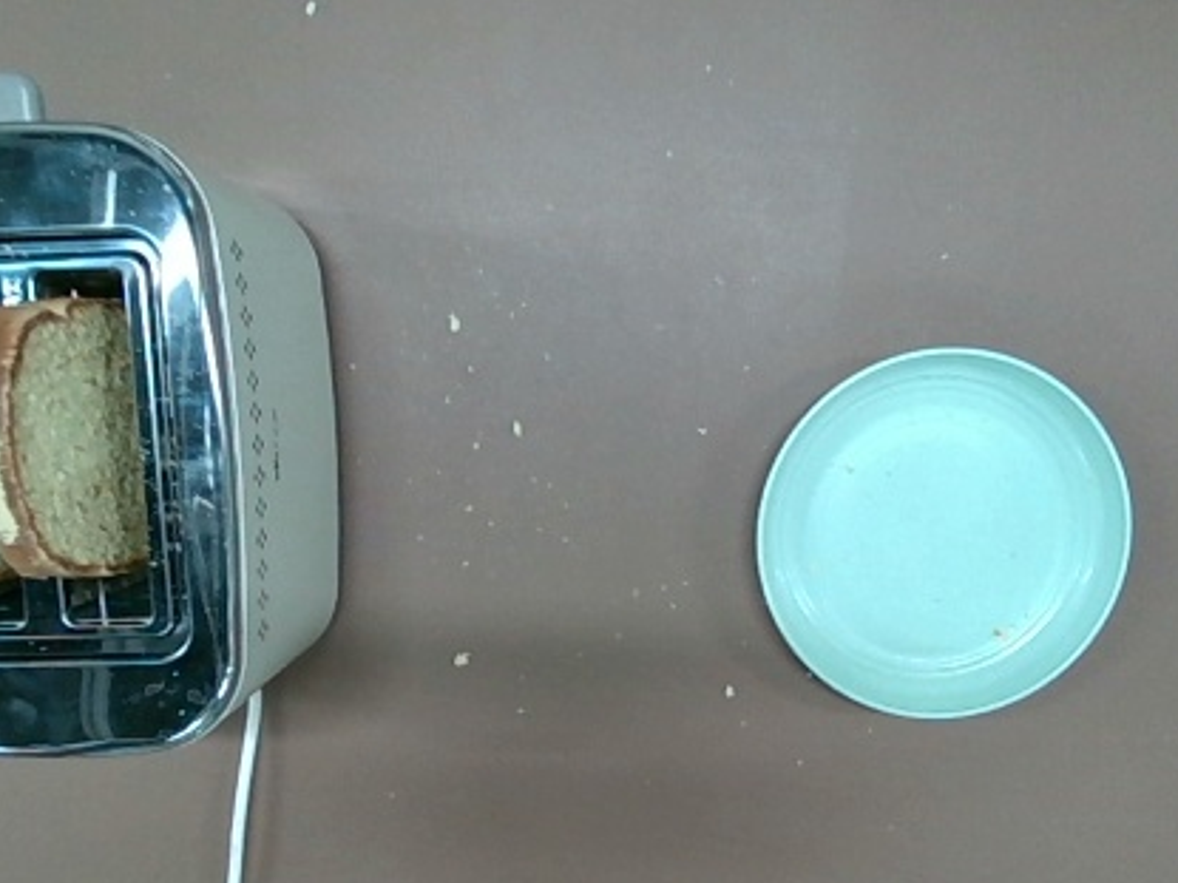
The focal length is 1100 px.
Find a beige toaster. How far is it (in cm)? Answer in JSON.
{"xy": [268, 430], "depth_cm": 47.5}
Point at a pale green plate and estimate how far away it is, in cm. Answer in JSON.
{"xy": [943, 532], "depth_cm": 59.8}
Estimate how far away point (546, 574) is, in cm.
61.2
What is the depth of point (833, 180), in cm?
57.6
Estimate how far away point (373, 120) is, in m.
0.576
